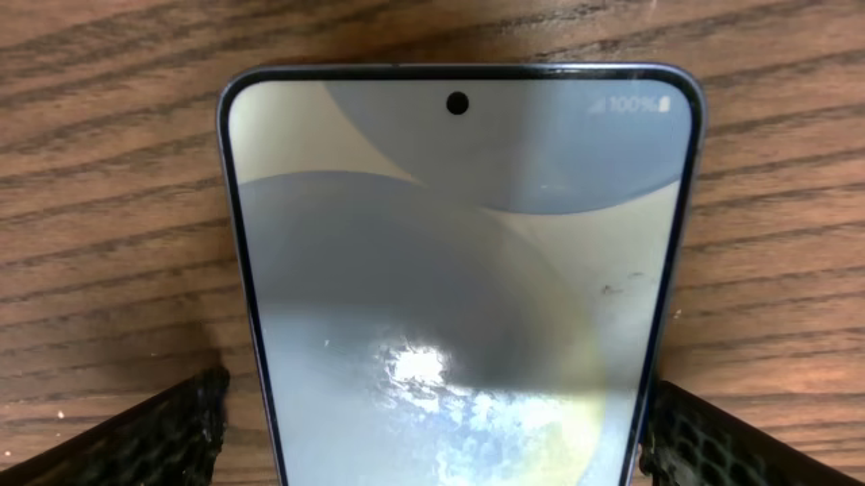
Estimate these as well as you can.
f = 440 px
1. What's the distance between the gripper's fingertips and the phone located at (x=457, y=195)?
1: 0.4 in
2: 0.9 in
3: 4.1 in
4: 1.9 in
4: 1.9 in
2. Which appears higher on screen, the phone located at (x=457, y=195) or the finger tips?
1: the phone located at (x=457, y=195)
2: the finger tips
1: the phone located at (x=457, y=195)
